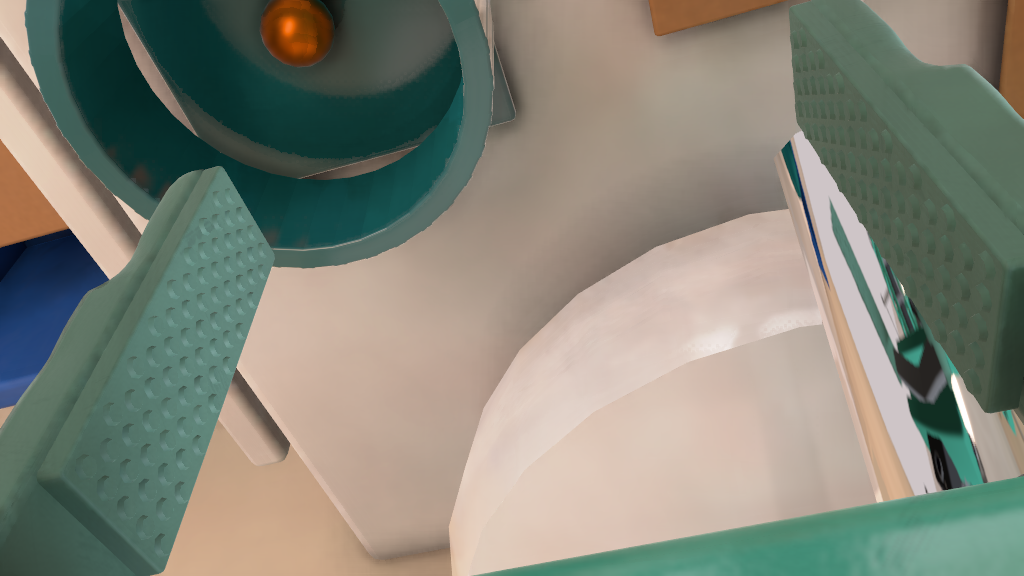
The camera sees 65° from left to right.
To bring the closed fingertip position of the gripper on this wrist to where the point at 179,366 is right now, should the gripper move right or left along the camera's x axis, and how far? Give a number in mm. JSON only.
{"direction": "left", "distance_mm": 48}

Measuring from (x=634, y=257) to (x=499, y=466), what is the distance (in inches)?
5.84

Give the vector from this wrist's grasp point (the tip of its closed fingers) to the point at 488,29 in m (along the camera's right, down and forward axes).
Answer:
(-0.007, -0.065, 0.139)

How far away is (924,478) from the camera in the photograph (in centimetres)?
13.4

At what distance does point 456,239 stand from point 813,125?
0.302 meters

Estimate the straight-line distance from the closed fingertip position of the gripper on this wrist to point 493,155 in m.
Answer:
0.249

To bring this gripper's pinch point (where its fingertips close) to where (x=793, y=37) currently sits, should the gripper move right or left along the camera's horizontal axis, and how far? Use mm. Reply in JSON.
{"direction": "right", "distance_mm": 46}

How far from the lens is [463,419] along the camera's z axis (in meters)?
0.509

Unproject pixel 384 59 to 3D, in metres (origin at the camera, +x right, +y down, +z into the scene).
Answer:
(-0.056, -0.100, 0.349)

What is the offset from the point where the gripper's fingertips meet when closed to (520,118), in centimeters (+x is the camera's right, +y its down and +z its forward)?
(0.5, -5.4, 23.4)

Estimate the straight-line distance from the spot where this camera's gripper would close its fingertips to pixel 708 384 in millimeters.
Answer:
171

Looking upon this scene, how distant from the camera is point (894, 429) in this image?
138mm

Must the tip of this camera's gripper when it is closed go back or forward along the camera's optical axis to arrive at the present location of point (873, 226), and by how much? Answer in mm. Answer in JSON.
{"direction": "back", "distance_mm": 34}

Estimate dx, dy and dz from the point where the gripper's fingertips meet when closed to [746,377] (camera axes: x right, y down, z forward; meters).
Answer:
(0.085, 0.058, 0.141)

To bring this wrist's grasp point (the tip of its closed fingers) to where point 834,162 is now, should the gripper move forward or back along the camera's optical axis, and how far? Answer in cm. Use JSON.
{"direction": "back", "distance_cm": 2.2}

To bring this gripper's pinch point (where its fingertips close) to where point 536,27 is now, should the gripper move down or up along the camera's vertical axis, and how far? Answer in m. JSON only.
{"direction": "up", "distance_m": 0.088}

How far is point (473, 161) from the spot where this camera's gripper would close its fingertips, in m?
0.158

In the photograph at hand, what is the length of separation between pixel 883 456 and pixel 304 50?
0.855 ft

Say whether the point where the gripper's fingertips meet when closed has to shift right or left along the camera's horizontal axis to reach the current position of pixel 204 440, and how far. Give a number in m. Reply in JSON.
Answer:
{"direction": "left", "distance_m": 0.045}

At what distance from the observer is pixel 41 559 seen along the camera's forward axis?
8.9 cm
